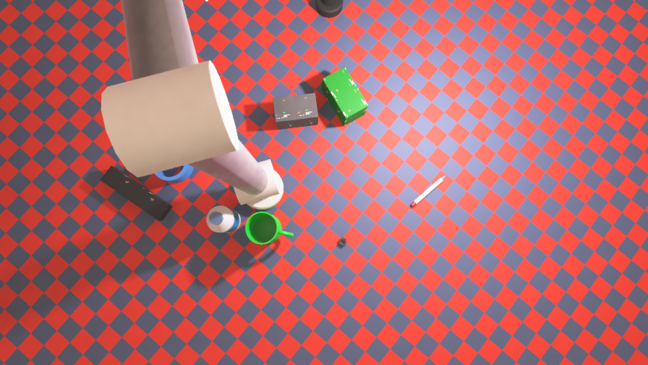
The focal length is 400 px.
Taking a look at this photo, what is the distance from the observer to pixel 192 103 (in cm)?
33.0

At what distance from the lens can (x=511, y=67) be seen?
113.6cm

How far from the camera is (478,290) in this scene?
1.05 metres

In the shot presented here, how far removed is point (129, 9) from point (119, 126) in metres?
0.16

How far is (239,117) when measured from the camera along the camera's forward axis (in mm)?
1093

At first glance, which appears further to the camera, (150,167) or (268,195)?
(268,195)

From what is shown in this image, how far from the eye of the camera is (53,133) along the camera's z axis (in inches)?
42.22

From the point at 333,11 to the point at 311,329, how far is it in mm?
858

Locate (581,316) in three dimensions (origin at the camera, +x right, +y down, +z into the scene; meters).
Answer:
(0.673, 0.349, 1.046)

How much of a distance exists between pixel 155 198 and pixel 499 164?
0.92 meters

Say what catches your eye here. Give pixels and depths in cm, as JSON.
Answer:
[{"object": "mug", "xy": [264, 228], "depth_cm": 105.0}, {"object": "box", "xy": [136, 193], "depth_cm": 102.3}, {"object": "marker", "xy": [427, 191], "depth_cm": 106.9}]

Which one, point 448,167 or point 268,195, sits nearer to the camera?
point 268,195

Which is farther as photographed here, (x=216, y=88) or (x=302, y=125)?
(x=302, y=125)

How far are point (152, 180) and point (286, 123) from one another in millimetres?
388

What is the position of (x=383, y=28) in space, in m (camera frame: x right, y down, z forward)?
(0.170, -0.439, 1.142)

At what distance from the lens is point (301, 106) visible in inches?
40.39

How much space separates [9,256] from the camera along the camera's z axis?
1025 mm

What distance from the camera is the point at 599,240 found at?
107.5 centimetres
